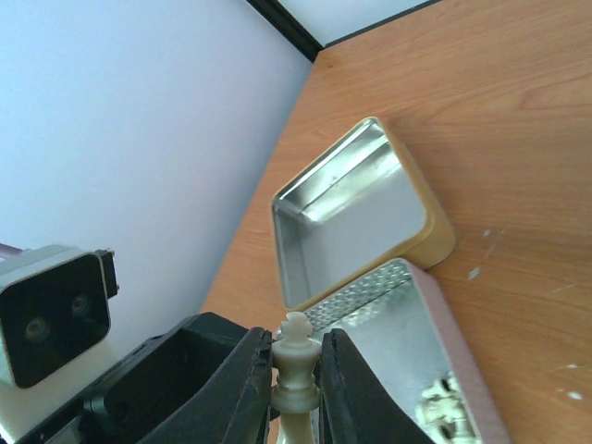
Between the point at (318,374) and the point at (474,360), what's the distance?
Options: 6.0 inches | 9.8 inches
9.8 inches
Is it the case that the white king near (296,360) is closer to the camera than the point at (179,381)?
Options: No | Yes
Yes
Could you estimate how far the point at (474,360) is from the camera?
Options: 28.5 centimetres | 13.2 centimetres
28.5 centimetres
